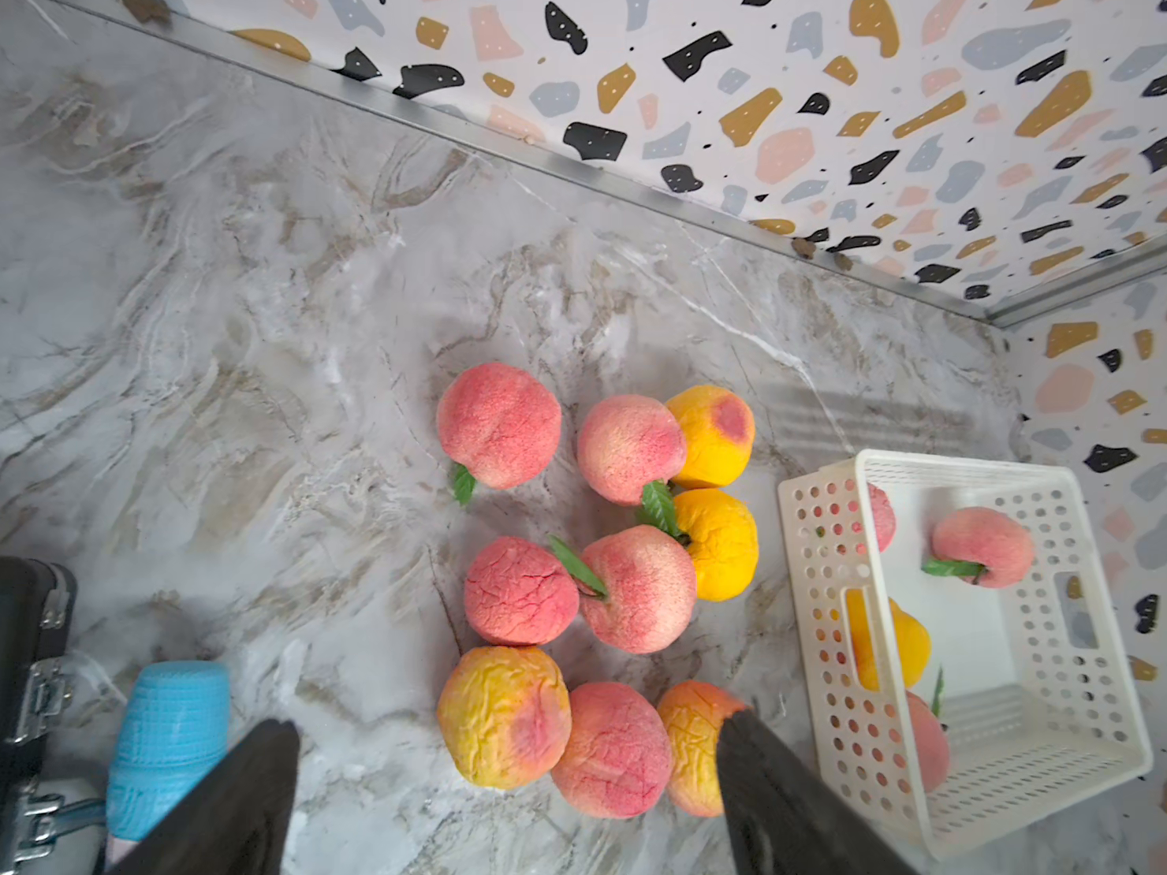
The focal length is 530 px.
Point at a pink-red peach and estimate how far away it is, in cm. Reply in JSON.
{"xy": [498, 410], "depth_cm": 30.1}
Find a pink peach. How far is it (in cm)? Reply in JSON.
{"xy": [630, 449], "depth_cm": 33.3}
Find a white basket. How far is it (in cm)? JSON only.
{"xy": [1040, 695], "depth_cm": 52.9}
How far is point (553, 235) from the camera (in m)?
0.426
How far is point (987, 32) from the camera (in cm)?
37.9
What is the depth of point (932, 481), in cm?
51.4
